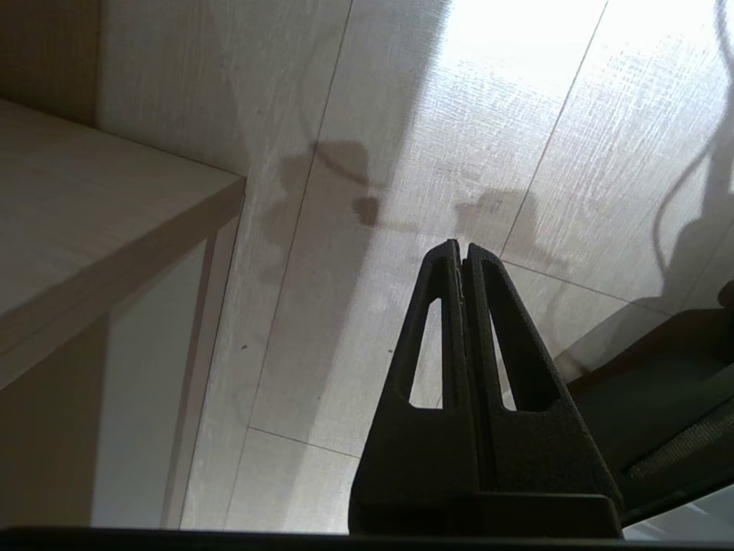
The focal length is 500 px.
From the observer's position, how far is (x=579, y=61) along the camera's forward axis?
385mm

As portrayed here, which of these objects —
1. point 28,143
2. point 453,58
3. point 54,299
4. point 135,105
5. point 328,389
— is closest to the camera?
point 54,299

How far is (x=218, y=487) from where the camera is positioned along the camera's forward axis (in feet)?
2.064

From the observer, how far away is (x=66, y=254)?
24.7 cm

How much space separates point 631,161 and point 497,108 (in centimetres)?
12.6

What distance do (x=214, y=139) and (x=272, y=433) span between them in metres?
0.328

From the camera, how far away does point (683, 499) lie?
26.7 centimetres

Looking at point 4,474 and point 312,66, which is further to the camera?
point 4,474

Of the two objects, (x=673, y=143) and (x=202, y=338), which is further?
(x=202, y=338)

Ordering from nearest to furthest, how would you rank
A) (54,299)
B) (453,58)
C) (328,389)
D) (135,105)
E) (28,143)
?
(54,299)
(28,143)
(453,58)
(135,105)
(328,389)

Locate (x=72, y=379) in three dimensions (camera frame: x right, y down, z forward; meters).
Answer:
(-0.270, 0.096, 0.484)

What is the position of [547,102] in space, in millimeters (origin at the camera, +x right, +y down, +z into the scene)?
(149, -143, 399)

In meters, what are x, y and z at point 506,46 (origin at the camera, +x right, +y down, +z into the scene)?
(0.111, -0.182, 0.387)

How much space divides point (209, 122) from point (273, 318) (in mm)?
189

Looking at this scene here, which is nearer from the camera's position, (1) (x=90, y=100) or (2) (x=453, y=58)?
(2) (x=453, y=58)

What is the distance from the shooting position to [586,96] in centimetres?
39.4

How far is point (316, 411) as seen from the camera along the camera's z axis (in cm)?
54.8

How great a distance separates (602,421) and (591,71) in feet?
0.938

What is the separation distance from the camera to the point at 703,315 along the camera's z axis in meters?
0.451

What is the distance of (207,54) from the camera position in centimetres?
41.5

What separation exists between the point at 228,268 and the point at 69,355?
159 mm

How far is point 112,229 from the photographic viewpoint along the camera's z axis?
0.934ft

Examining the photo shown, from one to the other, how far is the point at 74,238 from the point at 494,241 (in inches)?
12.69
